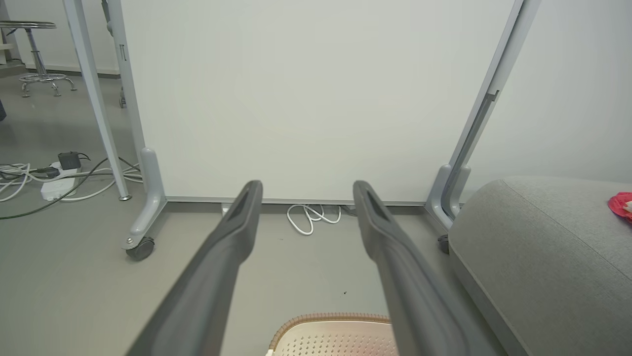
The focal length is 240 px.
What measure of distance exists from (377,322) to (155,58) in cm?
74.7

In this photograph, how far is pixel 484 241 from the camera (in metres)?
0.54

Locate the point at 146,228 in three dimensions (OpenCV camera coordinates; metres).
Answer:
(-0.464, 0.162, 0.648)

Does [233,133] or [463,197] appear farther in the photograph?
[463,197]

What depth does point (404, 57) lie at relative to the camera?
63.6 cm

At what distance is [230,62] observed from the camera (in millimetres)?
595

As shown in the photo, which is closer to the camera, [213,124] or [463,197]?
[213,124]

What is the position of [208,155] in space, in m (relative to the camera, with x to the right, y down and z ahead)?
(-0.317, -0.041, 0.710)

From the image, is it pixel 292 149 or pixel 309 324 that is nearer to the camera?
pixel 309 324

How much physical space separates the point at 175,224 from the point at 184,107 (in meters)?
0.38

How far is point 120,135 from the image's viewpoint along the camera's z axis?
133.7 centimetres

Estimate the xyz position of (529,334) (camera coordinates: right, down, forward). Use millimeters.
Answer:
(390, 301, 413)

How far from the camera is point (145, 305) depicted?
0.53 meters

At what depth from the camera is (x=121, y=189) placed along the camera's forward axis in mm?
826

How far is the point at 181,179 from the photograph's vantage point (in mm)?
738

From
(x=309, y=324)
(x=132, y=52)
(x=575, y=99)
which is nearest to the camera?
(x=309, y=324)

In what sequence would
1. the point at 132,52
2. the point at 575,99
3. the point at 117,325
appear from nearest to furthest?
the point at 117,325, the point at 132,52, the point at 575,99

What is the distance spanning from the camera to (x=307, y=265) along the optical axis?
0.69m

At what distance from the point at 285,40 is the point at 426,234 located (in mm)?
774

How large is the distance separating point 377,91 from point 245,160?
0.44 m

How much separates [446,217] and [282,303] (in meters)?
0.63

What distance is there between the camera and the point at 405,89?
68.0 centimetres

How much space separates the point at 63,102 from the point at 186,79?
1.82 m
